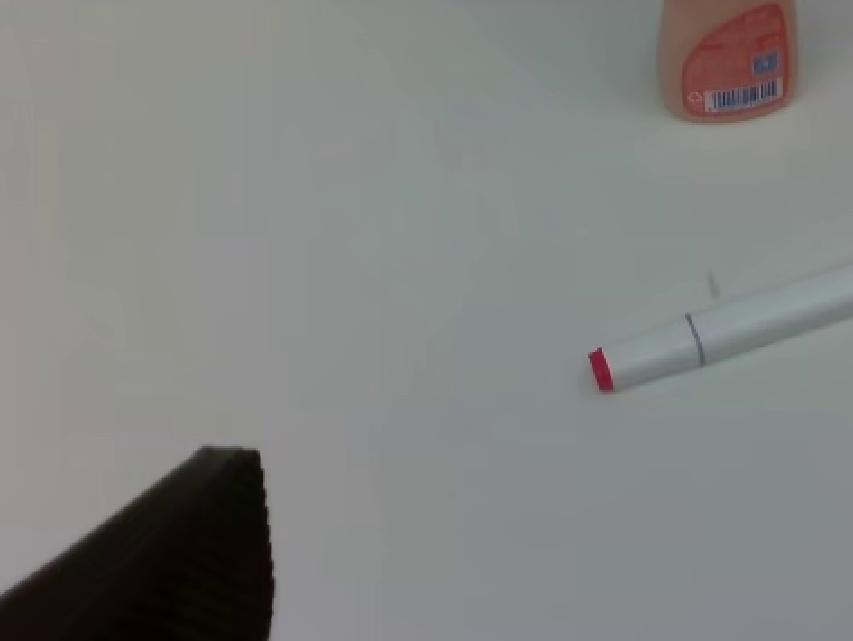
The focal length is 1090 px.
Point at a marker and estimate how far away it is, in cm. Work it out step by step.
Pixel: (740, 325)
Edges: (797, 282), (812, 328)
Apparent size = √((812 - 797)² + (328 - 282)²) = 48 px
Actual size ≈ 1.7 cm
Distance = focal length × actual size / apparent size = 1090 × 1.7 / 48 = 38.6 cm
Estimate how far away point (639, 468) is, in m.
0.366
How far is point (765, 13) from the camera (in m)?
0.402
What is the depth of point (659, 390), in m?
0.381
